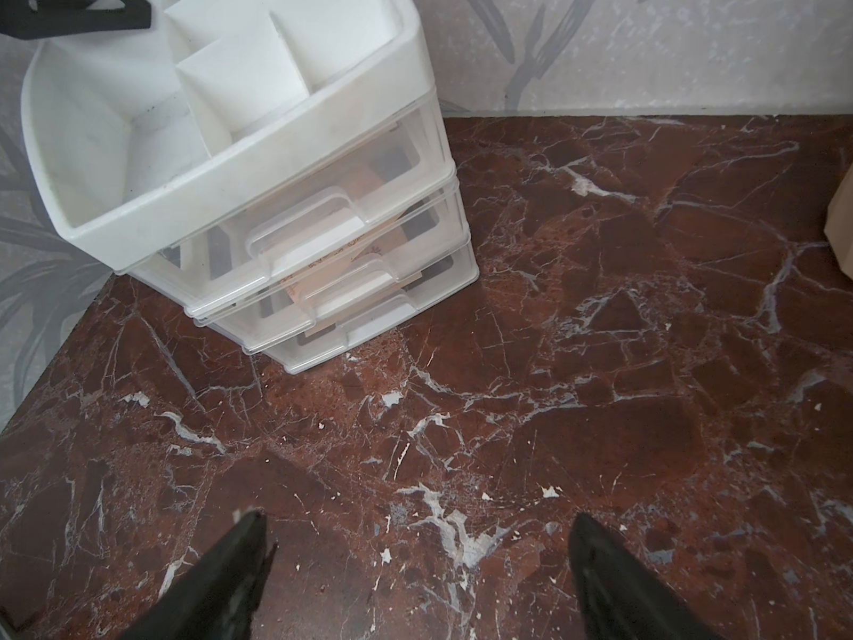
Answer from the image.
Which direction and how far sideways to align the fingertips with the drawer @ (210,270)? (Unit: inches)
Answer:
5.9 in to the left
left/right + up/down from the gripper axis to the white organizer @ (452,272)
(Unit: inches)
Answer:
1.4 in to the right; 1.2 in down
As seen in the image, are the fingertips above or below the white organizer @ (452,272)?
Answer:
below
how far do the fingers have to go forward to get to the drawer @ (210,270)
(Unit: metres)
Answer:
roughly 0.187 m
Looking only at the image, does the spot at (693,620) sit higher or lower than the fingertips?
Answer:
lower
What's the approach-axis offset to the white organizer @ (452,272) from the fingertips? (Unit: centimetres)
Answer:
roughly 28.1 cm
